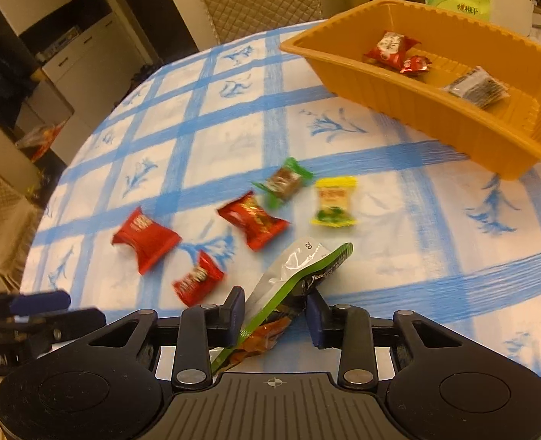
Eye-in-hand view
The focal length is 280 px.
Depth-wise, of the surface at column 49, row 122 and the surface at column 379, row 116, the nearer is the surface at column 379, row 116.
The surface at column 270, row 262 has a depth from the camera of 8 in.
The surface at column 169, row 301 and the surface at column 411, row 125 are 10 in apart.
